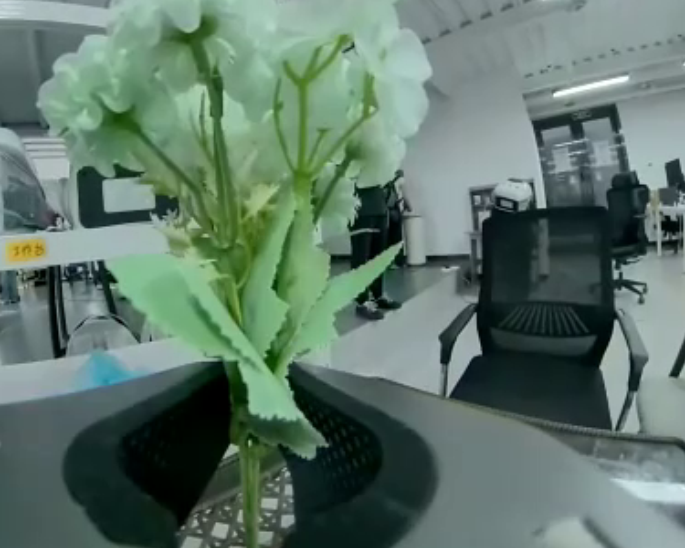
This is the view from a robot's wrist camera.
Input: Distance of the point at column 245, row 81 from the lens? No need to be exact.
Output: About 3 inches.
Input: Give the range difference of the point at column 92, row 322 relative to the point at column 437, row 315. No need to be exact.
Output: About -70 inches.
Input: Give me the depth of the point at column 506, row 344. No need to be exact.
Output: About 42 inches.
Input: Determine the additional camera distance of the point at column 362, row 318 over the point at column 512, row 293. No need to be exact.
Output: About 44 inches.
